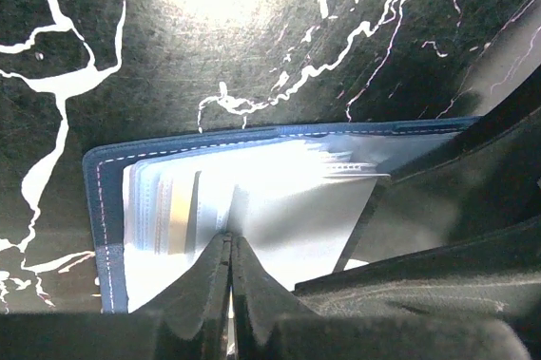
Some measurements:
(1) As a shutter curtain closes across the frame starting from the left, which is hidden last, the gold-tan credit card at (176, 215) or the sleeves at (286, 190)?
A: the sleeves B: the gold-tan credit card
Solution: A
(2) If the image were flipped so that up becomes down, which side of the sleeves at (286, 190) would the gold-tan credit card at (176, 215) be on, right or left?
A: right B: left
Solution: B
